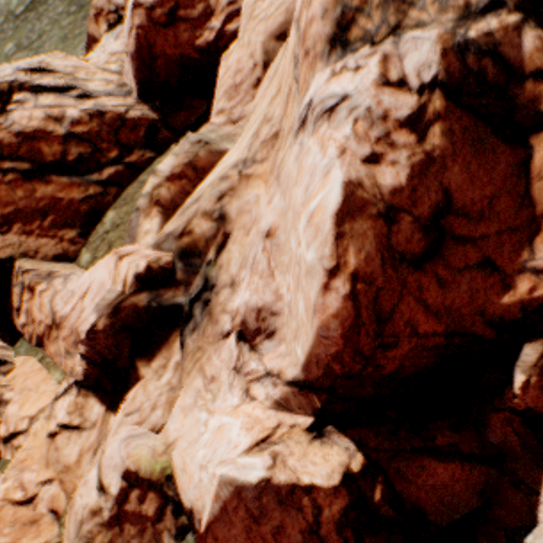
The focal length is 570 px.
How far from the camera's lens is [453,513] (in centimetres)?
1042

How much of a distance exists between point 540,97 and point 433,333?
4.95m

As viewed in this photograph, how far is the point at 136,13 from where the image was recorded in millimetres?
31712

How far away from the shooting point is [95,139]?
1254 inches

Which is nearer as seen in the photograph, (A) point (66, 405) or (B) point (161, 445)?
(B) point (161, 445)

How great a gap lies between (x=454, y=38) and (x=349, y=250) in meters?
4.84

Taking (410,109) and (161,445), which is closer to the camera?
(410,109)

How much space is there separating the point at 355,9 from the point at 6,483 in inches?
720

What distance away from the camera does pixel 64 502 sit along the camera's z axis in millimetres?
19204

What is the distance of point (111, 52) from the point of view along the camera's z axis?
39.5 meters

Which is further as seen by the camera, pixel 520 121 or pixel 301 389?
pixel 301 389

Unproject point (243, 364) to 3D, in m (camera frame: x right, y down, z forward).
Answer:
(-0.69, 2.51, 14.95)

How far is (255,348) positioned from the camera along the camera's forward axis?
1512cm

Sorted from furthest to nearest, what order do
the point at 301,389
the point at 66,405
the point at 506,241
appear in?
the point at 66,405 > the point at 301,389 > the point at 506,241

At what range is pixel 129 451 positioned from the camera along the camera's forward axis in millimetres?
16311

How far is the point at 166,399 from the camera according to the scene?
1788 cm

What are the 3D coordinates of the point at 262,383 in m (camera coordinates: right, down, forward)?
(-0.18, 2.85, 14.03)

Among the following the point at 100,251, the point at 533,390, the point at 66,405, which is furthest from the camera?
the point at 100,251

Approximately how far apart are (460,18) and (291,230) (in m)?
5.64

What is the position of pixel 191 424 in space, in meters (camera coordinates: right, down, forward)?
(-2.19, 4.34, 15.74)

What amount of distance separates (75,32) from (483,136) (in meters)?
52.4

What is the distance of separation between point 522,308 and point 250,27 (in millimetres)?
21903

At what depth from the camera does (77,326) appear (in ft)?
75.6
